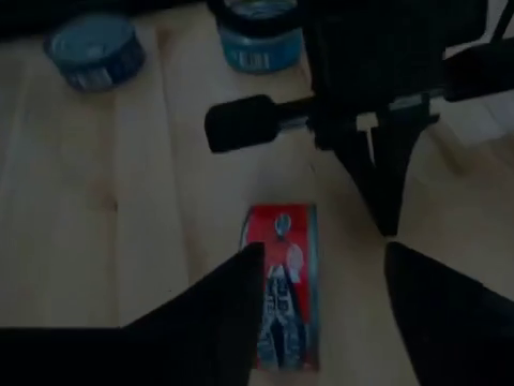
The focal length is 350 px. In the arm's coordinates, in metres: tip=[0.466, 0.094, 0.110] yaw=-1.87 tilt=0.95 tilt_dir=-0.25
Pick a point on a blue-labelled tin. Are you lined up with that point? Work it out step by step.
Blue-labelled tin: pixel (94, 52)
Spot straight below the gripper: (327, 336)
Offset right in the image ≈ -0.206 m
Offset up in the image ≈ 0.247 m
Image right, in the arm's axes = (cos(yaw), sin(yaw)) = (cos(-1.87), sin(-1.87)) = (-0.295, -0.956)
Image up, in the arm's axes = (-sin(yaw), cos(yaw)) = (0.956, -0.295)
Move = offset right × image right + offset up × image up = -0.206 × (-0.295, -0.956) + 0.247 × (0.956, -0.295) = (0.297, 0.124) m
Target = tip + move = (0.466, 0.094) + (0.297, 0.124) = (0.763, 0.218) m
Length of the move = √(0.297² + 0.124²) = 0.322 m
Lined up (within 0.02 m)? 0.322 ≥ 0.02, so no
